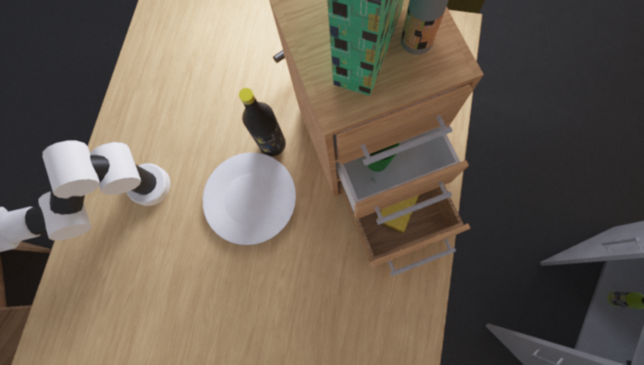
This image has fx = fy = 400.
Of the two, the bottle at pixel <262, 124> and pixel <130, 192>, the farther is pixel <130, 192>.
The distance between the lens and pixel <415, 28> is fifty-seven centimetres.
The distance between the lens and the plate at pixel <249, 198> is one hundred seven centimetres.
As for pixel <461, 71> and pixel <465, 26>, the farther away is pixel <465, 26>.
The camera's distance to pixel <382, 226> comes out to one hundred two centimetres.
Going straight from the bottle at pixel <262, 124> to the plate at pixel <249, 198> covers twenty-five centimetres.
Ranking pixel <178, 54> and pixel <525, 138> by depth, the farther comes out as pixel <525, 138>.
From pixel <178, 54> to pixel <382, 226> it is seventy-nine centimetres.
